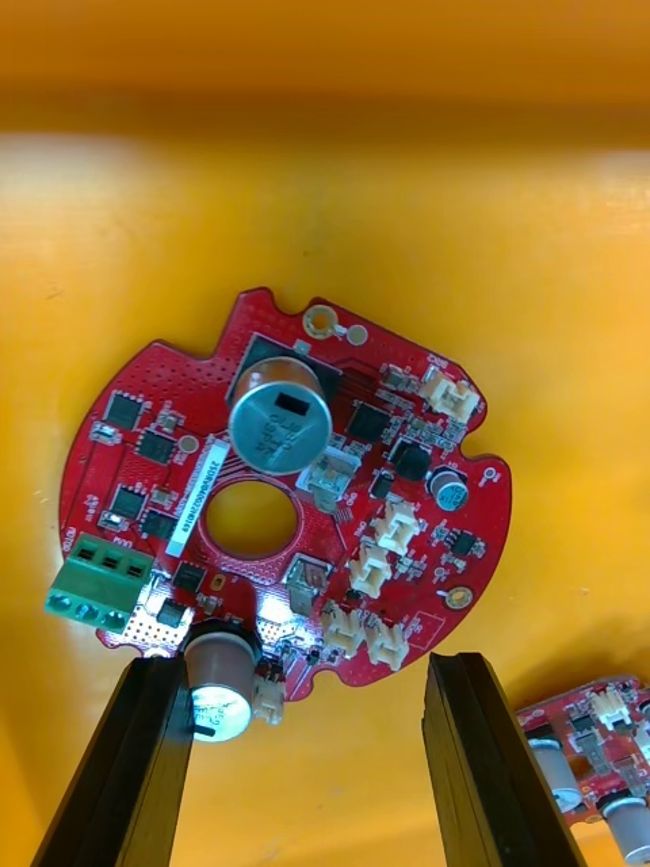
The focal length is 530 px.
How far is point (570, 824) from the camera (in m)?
0.20
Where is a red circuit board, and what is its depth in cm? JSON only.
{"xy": [197, 398], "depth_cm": 10.2}
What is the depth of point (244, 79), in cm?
8.2
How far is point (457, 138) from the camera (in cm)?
9.2
